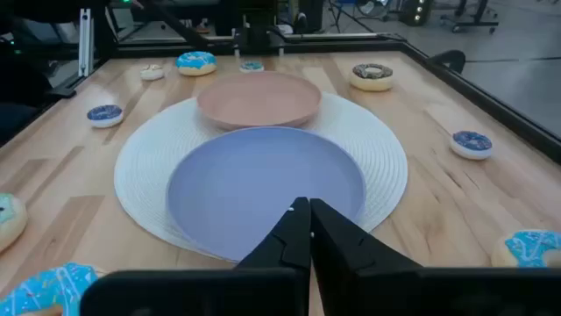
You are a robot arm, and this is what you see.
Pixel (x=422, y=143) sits 0.385 meters from the camera.
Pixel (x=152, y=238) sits 0.258 meters from the camera.
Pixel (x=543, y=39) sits 3.153 meters from the camera.
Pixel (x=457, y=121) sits 0.435 meters from the camera.
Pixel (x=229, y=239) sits 0.251 meters from the camera.
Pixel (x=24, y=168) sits 0.339 meters from the camera.
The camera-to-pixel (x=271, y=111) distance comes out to 0.437 meters.
